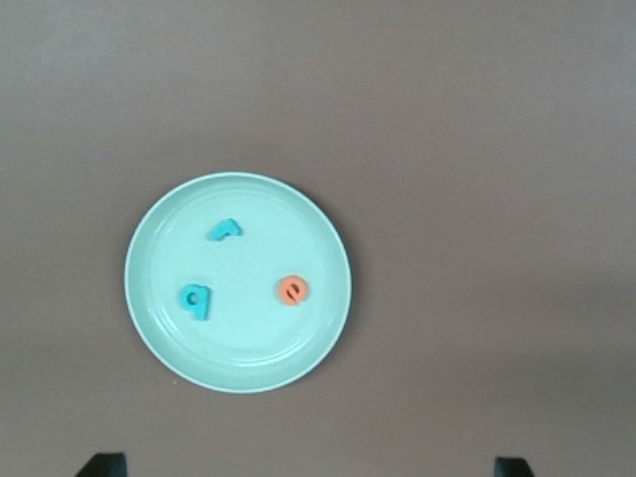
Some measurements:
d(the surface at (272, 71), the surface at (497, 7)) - 199mm
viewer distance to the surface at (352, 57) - 533mm
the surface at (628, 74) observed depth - 519mm
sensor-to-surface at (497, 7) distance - 517mm
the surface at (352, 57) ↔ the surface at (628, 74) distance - 239mm
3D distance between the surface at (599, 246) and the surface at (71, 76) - 492mm
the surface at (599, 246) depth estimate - 547mm
